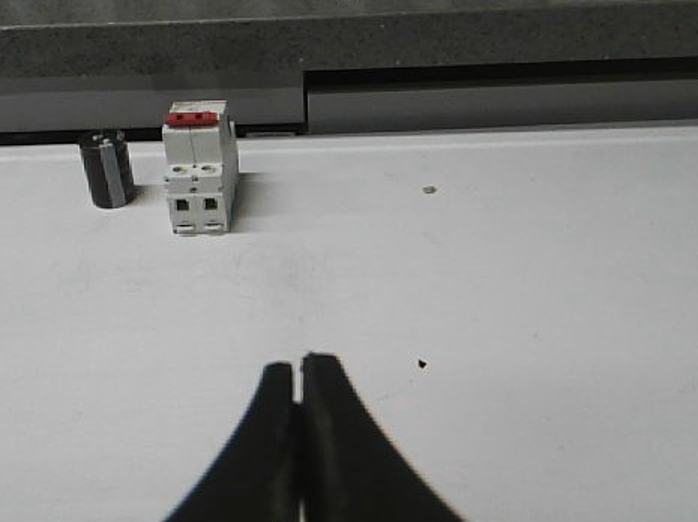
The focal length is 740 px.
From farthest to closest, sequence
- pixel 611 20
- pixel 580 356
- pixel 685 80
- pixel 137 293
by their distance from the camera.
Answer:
pixel 685 80, pixel 611 20, pixel 137 293, pixel 580 356

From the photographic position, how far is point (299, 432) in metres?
0.092

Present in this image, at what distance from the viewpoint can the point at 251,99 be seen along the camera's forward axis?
0.553 meters

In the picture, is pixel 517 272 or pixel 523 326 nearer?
pixel 523 326

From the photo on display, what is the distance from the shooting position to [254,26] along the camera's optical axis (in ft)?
1.656

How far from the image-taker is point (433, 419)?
332mm

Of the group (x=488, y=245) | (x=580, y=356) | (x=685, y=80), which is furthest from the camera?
(x=685, y=80)

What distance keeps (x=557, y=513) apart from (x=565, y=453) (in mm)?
30

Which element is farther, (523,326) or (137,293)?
(137,293)

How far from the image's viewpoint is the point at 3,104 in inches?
21.75

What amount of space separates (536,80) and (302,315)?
0.281m

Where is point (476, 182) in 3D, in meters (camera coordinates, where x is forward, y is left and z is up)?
(0.503, -0.086, 0.053)

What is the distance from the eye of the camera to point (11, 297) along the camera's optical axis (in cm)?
41.0

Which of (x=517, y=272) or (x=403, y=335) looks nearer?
(x=403, y=335)

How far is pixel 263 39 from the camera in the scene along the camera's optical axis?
0.511 metres

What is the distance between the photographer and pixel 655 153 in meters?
0.529

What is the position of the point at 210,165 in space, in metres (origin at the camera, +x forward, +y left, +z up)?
(0.439, 0.083, 0.057)

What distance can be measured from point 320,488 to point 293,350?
28.6cm

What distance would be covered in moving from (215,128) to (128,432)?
0.187m

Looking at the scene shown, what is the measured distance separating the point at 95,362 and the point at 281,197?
0.582 feet

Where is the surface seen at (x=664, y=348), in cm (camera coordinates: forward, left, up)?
(36.8, -14.8, -4.1)

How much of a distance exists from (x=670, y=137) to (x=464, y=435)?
1.090ft

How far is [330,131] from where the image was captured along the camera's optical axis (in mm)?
569
